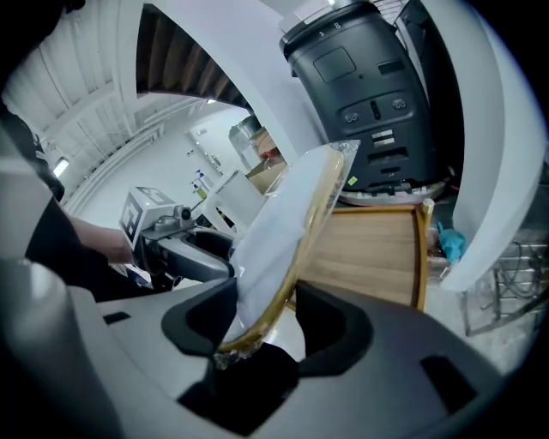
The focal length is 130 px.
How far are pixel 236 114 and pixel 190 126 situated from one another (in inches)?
57.46

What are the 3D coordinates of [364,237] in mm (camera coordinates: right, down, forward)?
(219, 44, 258)

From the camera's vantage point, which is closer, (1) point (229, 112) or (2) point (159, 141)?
(2) point (159, 141)

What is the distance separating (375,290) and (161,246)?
335 millimetres

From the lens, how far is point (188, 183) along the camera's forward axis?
2.72 m

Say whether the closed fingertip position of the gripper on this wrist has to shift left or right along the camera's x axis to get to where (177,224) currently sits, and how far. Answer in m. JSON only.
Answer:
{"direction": "left", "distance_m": 0.132}

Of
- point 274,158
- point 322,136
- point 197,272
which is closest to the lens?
point 197,272

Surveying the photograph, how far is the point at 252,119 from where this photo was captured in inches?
62.37

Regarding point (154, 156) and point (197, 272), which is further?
point (154, 156)

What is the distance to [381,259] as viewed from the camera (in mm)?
203

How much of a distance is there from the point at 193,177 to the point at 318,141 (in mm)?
2949

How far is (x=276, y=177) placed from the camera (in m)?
0.84

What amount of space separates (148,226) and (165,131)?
3.76 m

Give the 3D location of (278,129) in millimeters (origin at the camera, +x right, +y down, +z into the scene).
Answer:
(50, -464, 591)

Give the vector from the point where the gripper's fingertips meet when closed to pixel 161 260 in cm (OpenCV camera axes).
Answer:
(-13.3, 0.1, 3.2)

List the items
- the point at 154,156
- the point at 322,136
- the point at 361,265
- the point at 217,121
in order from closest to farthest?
1. the point at 361,265
2. the point at 322,136
3. the point at 154,156
4. the point at 217,121

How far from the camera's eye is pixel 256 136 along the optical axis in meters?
1.23

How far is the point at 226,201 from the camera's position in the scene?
363mm

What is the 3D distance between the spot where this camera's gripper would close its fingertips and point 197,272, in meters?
0.07

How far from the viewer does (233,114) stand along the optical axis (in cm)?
320.6

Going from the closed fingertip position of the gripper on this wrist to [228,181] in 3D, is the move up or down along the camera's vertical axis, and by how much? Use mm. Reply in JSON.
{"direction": "up", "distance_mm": 158}

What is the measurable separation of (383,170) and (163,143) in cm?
383.1

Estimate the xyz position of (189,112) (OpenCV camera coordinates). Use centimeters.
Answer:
(-197.8, -264.8, 239.0)

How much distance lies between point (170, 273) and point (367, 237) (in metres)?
0.38

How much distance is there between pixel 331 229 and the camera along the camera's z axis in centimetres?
33.4

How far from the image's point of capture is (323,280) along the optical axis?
9.97 inches

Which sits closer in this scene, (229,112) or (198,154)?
(198,154)
